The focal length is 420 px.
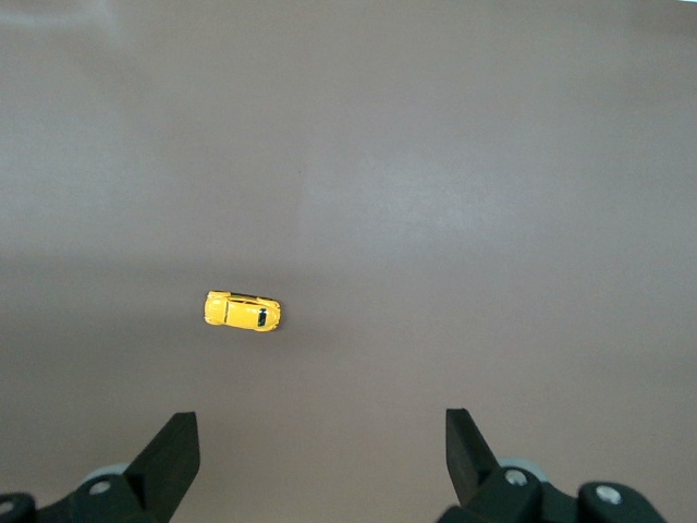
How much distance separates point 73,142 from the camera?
1.940 ft

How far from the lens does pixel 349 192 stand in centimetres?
59.6

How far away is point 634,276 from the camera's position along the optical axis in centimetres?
60.3

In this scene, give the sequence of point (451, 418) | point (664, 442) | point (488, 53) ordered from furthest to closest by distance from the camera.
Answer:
point (664, 442) → point (488, 53) → point (451, 418)

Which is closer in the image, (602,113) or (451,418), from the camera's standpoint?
(451,418)

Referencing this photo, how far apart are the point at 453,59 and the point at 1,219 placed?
0.681 m

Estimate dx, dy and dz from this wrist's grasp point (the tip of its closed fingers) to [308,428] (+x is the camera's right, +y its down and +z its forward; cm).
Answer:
(-5.2, 18.5, 45.8)

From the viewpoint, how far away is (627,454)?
623mm

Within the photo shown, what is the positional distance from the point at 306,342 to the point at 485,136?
38.7cm

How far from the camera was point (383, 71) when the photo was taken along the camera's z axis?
583 mm

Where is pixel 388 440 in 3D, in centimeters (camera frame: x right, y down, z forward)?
(5.5, 26.3, 62.2)

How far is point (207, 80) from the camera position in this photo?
584mm

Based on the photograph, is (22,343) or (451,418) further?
(22,343)

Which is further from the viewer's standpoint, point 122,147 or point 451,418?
point 122,147

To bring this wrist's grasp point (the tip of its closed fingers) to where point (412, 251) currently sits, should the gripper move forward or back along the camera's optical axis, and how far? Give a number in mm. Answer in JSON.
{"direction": "forward", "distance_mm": 438}

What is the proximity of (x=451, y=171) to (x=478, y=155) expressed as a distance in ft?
0.146

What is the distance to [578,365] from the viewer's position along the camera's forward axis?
0.614 metres

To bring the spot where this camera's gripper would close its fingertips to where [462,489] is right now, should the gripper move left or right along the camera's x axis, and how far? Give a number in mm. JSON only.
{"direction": "right", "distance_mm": 45}

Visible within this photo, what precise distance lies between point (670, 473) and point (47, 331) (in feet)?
3.106

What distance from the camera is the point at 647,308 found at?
0.607 meters

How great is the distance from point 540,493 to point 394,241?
509 mm

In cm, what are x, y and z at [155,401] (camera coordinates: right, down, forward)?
(-29.0, 20.4, 61.9)

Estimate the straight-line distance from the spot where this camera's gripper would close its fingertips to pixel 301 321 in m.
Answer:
0.451

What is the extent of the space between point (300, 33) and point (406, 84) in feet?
0.537

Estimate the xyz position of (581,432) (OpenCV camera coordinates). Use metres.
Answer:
(0.342, 0.251, 0.621)

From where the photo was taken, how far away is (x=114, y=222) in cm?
60.0

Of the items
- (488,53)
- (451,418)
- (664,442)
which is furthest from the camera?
(664,442)
